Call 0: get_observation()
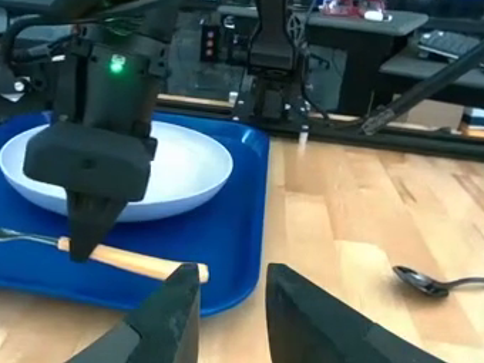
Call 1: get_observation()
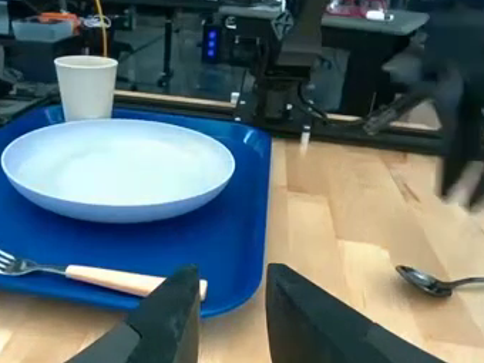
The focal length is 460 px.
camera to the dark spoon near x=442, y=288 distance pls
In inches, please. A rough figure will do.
16
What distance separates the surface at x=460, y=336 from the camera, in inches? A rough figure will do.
14
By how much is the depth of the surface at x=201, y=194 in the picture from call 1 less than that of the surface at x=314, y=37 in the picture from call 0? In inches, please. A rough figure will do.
30
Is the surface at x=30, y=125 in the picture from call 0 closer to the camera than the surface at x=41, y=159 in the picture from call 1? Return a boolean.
false
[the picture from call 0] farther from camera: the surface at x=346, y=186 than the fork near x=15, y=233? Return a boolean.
true
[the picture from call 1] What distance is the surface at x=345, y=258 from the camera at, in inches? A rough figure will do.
17
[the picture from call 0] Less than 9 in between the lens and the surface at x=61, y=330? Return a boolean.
false
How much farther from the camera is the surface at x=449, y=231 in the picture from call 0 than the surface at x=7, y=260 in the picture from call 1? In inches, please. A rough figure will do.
6
